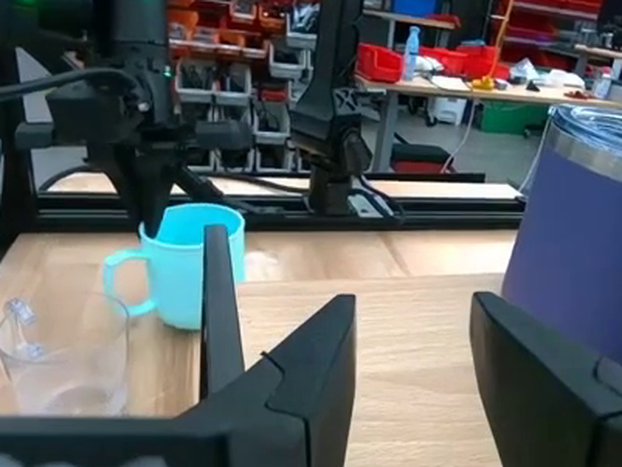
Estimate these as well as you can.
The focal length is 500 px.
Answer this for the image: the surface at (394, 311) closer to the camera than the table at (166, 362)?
yes
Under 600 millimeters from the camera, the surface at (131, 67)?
yes
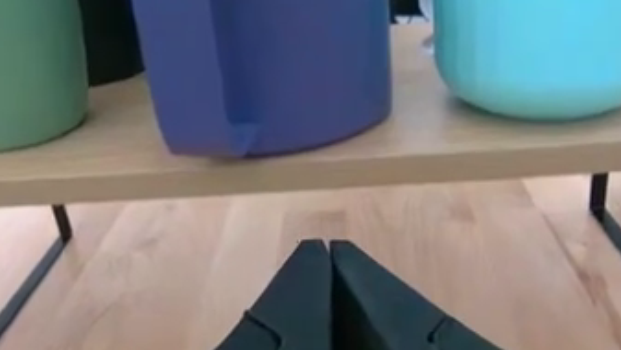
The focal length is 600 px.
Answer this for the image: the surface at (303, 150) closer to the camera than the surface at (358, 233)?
yes
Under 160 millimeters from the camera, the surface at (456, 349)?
yes
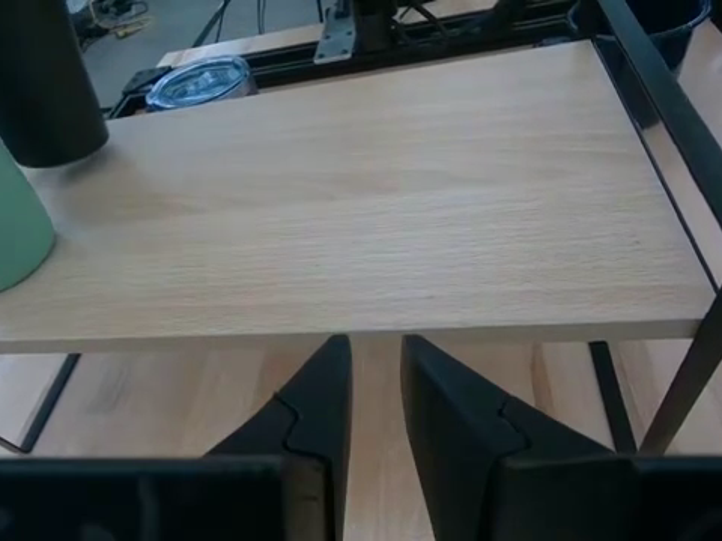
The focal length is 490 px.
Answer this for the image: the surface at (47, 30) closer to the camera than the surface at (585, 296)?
no
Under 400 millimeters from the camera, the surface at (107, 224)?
yes
